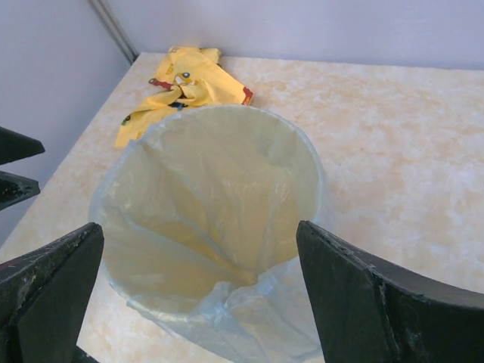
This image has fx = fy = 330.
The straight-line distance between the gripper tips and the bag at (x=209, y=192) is 11.7 inches.
